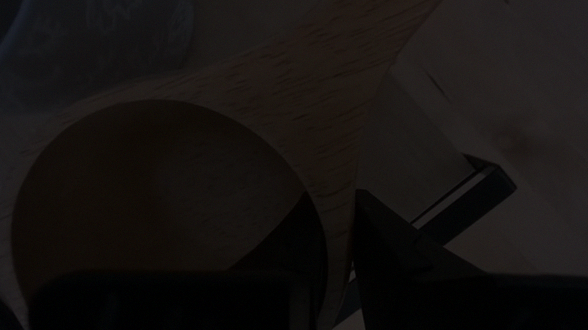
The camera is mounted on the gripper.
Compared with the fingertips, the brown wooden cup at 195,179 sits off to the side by 5.2 cm to the left.
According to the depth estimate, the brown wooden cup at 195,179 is 12.5 cm from the camera.
